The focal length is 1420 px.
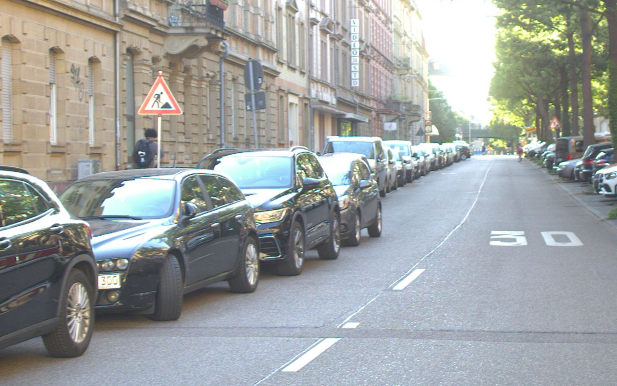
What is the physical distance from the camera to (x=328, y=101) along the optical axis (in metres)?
69.9

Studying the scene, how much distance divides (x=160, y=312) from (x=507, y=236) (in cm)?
1360

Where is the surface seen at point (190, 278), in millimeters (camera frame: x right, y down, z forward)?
(-1101, 790, 13293)

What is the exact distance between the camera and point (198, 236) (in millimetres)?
13902

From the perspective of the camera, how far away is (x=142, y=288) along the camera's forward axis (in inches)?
507

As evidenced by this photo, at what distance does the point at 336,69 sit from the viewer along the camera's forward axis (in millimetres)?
74969

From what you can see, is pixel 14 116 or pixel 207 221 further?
pixel 14 116

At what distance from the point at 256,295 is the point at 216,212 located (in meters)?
1.45

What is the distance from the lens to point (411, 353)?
11.4 m

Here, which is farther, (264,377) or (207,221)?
(207,221)

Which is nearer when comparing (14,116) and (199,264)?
(199,264)

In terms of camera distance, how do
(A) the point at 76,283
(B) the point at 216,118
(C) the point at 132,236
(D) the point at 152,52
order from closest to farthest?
(A) the point at 76,283
(C) the point at 132,236
(D) the point at 152,52
(B) the point at 216,118

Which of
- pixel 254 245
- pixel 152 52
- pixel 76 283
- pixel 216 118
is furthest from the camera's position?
pixel 216 118

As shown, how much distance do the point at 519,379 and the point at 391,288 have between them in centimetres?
659

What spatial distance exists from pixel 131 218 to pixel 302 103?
4898 cm

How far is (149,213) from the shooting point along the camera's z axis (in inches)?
637

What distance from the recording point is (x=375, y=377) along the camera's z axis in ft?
32.9

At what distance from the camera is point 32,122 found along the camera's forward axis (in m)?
28.1

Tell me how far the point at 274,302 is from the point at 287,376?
514 centimetres

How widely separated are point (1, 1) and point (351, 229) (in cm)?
921

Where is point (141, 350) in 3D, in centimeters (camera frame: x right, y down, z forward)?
(-136, 127, 1156)

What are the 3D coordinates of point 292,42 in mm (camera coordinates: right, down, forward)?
(-671, -6415, 61043)

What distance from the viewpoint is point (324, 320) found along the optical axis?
13.4 meters
